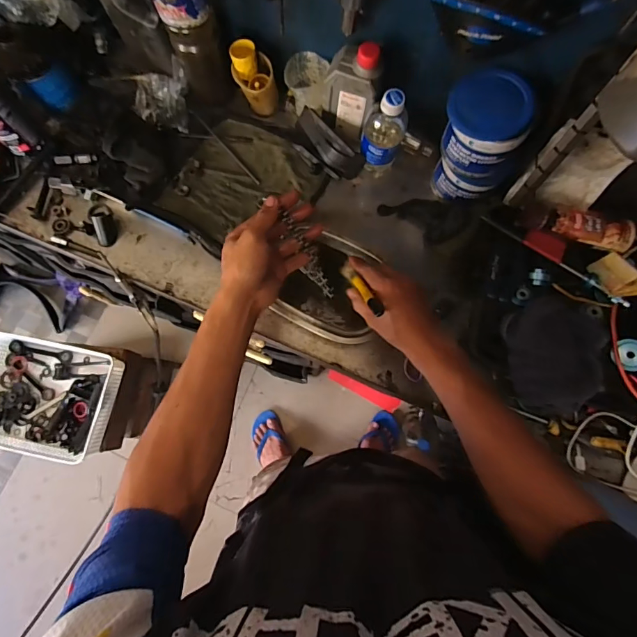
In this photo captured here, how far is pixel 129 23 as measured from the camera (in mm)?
591

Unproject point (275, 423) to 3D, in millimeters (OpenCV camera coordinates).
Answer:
(-148, 343, 1427)

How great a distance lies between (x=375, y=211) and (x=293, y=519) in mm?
471

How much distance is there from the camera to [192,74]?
63.4cm

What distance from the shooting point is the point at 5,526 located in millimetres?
1381

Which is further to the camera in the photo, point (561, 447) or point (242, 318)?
point (561, 447)

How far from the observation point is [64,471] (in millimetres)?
1387

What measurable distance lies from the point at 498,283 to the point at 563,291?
0.094m

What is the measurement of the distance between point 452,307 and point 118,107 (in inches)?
26.29

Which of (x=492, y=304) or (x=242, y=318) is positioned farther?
(x=492, y=304)

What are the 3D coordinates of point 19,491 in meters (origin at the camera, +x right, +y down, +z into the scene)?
(-0.976, 0.552, 1.384)

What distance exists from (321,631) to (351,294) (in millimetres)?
390

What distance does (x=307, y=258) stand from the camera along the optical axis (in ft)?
1.742

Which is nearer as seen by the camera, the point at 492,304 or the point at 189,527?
the point at 189,527

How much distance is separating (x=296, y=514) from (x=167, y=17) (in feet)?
2.062

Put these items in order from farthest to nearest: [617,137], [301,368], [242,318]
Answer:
[301,368]
[242,318]
[617,137]

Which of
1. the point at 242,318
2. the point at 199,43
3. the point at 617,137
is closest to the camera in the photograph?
the point at 617,137

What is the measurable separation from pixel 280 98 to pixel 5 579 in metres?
1.677

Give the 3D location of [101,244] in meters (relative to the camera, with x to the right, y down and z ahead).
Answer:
(-0.351, -0.123, 0.647)

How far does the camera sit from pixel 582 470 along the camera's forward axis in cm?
59.5

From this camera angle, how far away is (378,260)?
24.78 inches

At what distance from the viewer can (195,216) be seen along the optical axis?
646mm

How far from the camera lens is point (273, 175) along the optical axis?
0.675 meters
